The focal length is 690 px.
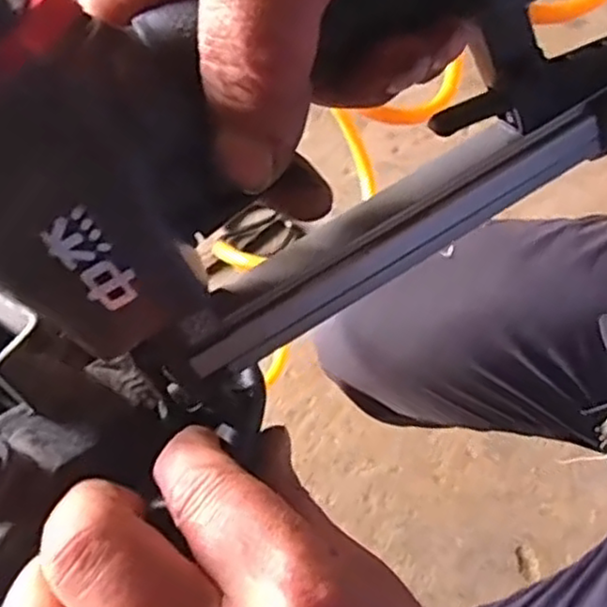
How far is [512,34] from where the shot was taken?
196 millimetres

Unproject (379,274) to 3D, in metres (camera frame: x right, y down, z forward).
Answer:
(0.026, -0.010, 0.228)

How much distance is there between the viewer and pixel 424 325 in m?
0.48

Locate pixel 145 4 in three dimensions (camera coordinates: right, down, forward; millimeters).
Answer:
(-37, -72, 167)

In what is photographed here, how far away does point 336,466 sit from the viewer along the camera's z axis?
2.607ft

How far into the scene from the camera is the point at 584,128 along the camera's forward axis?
8.60 inches

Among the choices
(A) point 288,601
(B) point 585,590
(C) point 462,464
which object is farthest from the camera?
(C) point 462,464

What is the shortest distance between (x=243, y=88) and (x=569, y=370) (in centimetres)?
39.4

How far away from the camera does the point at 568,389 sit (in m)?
0.48

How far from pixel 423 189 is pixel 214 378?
3.61 inches

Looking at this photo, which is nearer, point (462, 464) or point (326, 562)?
point (326, 562)

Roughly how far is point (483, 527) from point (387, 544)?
4.11 inches

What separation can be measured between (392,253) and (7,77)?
0.406 ft

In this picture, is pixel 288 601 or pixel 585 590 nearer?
pixel 288 601

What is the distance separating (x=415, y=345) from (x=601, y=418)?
151 millimetres

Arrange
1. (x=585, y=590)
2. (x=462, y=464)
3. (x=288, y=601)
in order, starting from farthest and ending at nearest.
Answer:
(x=462, y=464) > (x=585, y=590) > (x=288, y=601)

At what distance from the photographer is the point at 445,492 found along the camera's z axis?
755 millimetres

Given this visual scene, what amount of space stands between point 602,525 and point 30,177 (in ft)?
2.43

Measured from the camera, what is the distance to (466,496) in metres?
0.75

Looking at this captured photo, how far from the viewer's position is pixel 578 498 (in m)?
0.75

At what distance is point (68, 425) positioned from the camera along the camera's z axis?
23.8cm

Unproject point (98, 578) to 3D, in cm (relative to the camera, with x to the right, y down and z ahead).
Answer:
(-4.7, 6.4, 17.0)

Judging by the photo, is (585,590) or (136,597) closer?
(136,597)
